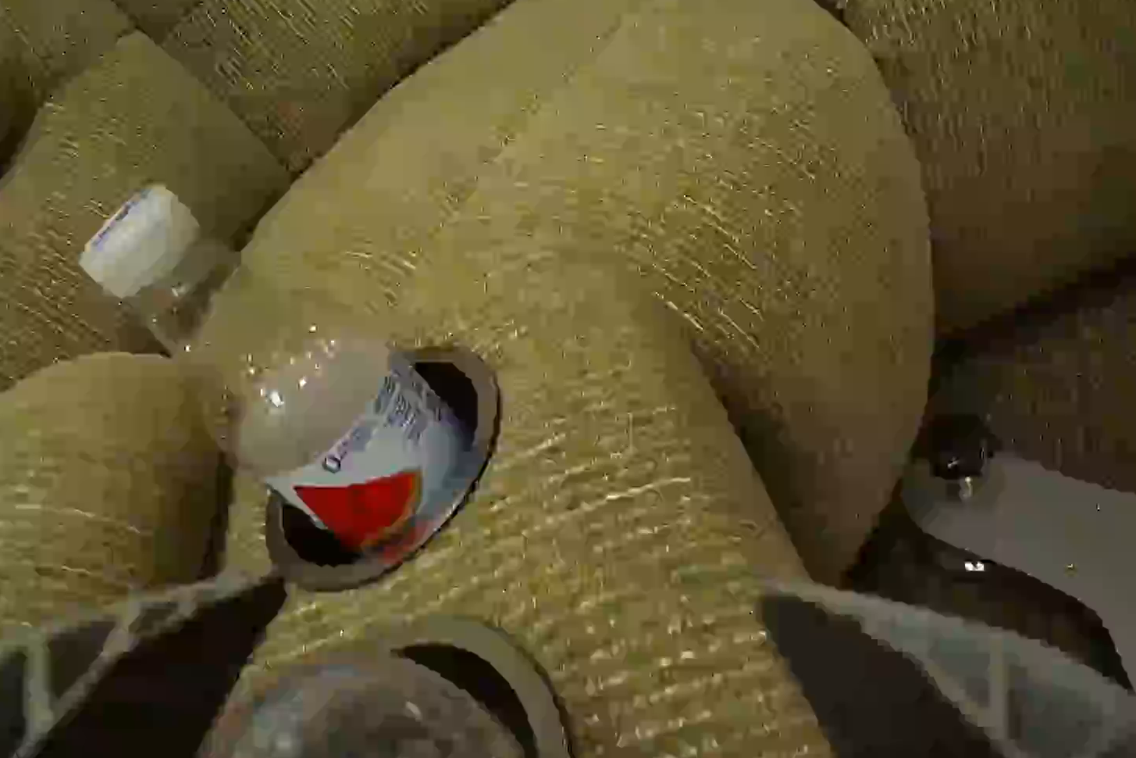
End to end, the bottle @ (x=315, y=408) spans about 5 inches.
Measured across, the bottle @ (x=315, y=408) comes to 2 inches.
